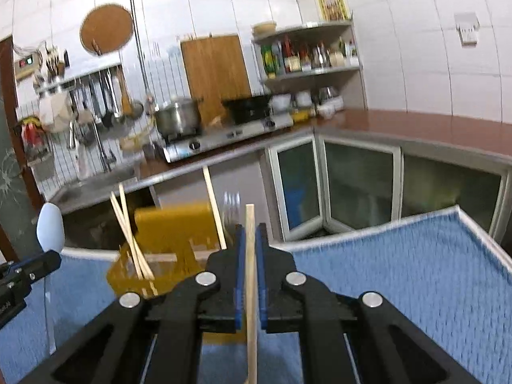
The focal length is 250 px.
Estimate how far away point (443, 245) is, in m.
0.304
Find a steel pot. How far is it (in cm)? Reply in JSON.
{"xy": [177, 118], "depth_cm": 118.1}
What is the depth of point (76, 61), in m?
1.171
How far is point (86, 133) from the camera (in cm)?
126.3
